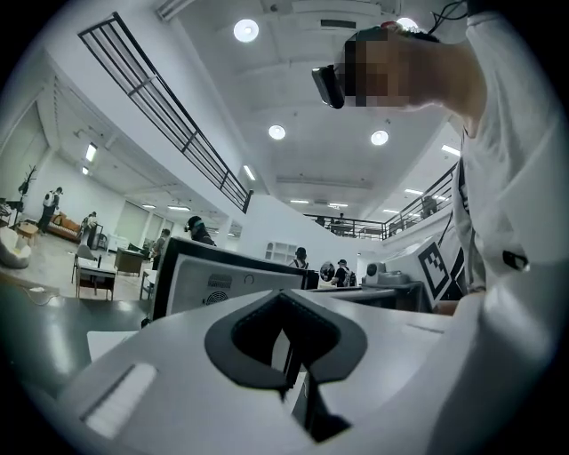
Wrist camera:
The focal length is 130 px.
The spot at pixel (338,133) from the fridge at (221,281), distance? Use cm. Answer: 560
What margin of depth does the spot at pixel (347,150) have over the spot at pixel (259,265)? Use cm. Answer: 432
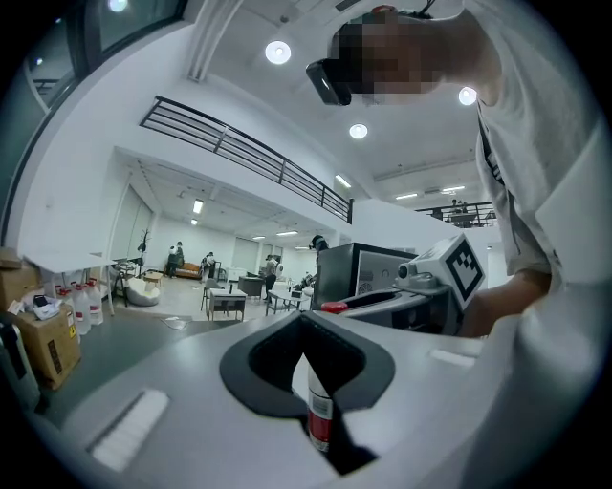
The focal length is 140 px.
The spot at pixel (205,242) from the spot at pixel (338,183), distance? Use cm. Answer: 684
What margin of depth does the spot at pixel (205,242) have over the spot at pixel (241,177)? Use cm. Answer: 351
